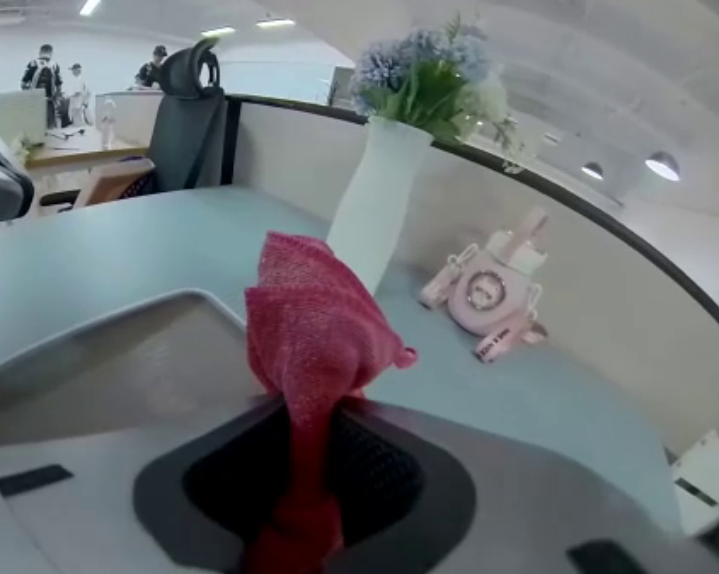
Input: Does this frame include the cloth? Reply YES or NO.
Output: YES.
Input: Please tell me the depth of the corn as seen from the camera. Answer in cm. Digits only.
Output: Not in the image.
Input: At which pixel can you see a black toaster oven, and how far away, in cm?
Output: No black toaster oven in this image.
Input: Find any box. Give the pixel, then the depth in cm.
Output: [91, 353], 9.5 cm
